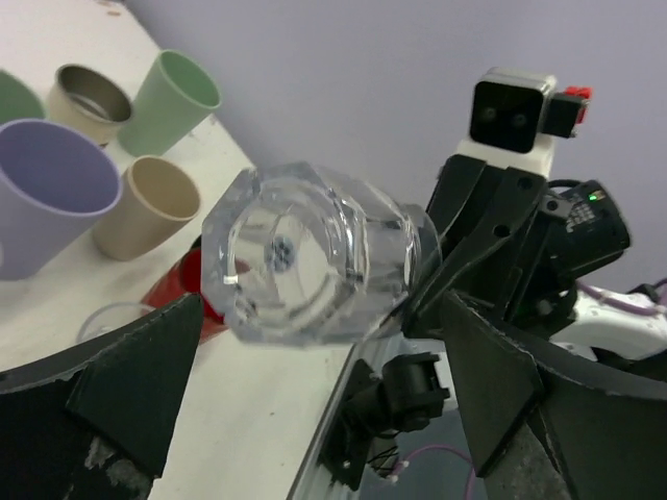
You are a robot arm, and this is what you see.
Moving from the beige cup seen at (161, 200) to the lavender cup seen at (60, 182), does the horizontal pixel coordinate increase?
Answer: No
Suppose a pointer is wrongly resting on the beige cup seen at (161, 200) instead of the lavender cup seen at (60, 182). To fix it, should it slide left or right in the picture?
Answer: Left
